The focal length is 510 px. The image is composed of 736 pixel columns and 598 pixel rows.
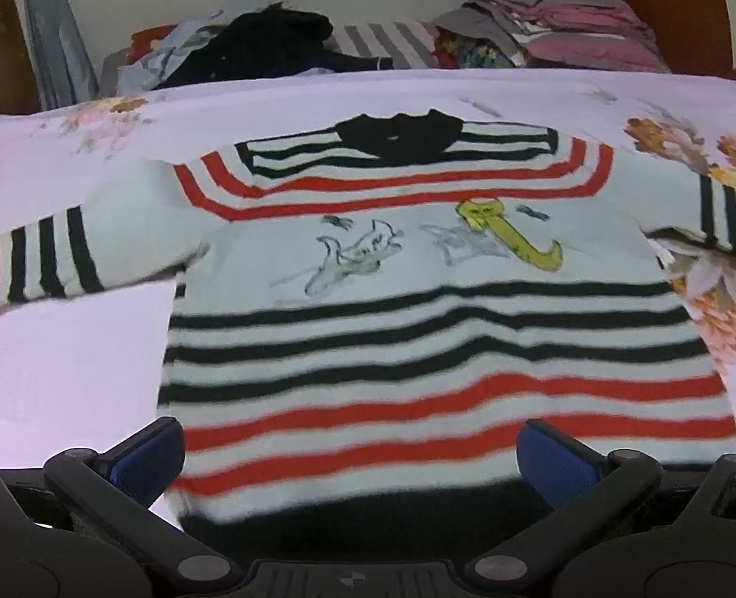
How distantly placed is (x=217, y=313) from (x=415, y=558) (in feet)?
0.78

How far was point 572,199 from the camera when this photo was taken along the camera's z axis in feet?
1.61

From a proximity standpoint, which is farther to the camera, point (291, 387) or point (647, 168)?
point (647, 168)

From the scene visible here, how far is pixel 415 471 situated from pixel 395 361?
0.285ft

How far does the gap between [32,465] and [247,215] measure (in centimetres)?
30.0

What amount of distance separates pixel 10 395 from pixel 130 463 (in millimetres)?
327

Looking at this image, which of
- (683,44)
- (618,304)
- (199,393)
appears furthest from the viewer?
(683,44)

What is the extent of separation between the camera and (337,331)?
0.38 m

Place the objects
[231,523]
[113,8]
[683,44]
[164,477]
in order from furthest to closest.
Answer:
[113,8], [683,44], [231,523], [164,477]

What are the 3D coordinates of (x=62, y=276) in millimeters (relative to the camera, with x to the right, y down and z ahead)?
(-290, -22, 417)

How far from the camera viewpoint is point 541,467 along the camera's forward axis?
0.402 feet

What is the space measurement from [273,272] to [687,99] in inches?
30.26

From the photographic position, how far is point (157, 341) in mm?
369

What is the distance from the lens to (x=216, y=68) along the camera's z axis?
1.25 metres

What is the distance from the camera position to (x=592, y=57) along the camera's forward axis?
42.98 inches

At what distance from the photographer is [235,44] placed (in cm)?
128.3

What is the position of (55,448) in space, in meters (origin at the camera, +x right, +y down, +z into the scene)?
(-0.222, 0.107, 0.299)

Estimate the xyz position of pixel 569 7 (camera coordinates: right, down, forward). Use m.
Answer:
(0.555, -0.793, 1.134)

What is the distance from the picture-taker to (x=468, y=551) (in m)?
0.26

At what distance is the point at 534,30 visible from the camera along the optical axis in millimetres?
1139

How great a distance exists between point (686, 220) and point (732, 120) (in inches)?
15.89

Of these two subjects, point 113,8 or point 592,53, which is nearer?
point 592,53
